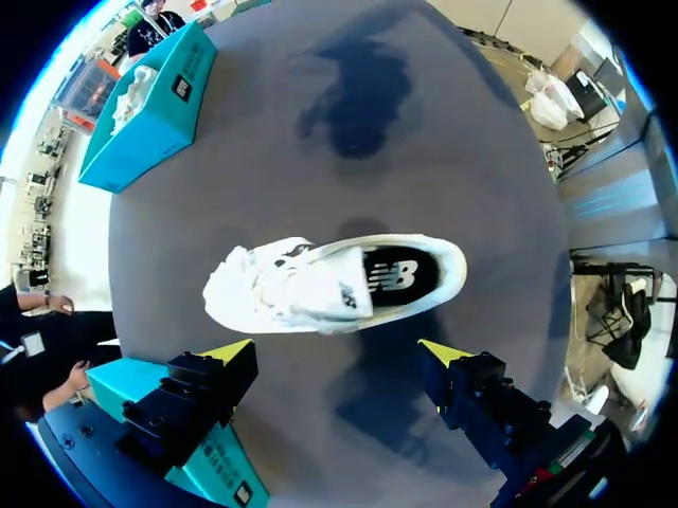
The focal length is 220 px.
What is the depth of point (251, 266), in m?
0.228
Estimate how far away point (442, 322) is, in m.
0.260
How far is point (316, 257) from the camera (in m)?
0.186
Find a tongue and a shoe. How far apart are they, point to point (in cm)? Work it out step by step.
Tongue: at (331, 288), depth ≈ 18.0 cm
Shoe: at (286, 286), depth ≈ 19.6 cm
Gap across the image ≈ 4.0 cm
Depth gap = 19.6 − 18.0 = 1.6 cm
Total distance = √(gap across the image² + depth gap²) = √(4.0² + 1.6²) = 4.3 cm
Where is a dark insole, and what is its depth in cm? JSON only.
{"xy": [404, 274], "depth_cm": 22.6}
